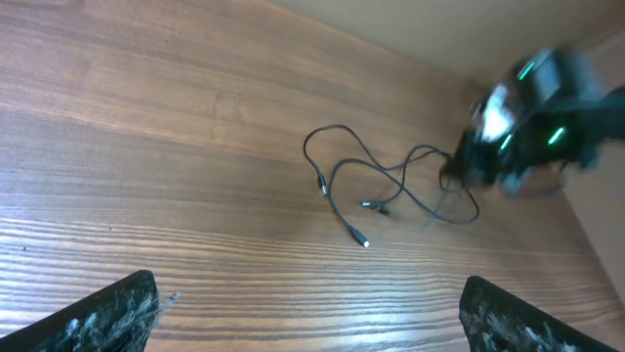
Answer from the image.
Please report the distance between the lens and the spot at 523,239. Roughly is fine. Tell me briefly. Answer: Roughly 0.68 meters.
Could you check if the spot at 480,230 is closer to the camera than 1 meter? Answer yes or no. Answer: yes
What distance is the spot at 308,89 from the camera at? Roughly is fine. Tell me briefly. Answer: Estimated at 0.58 meters.
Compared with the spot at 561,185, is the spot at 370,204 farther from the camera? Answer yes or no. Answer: no
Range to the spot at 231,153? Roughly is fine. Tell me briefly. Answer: It's about 0.44 meters away.
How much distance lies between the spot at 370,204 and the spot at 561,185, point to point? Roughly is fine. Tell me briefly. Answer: It comes to 0.71 meters.
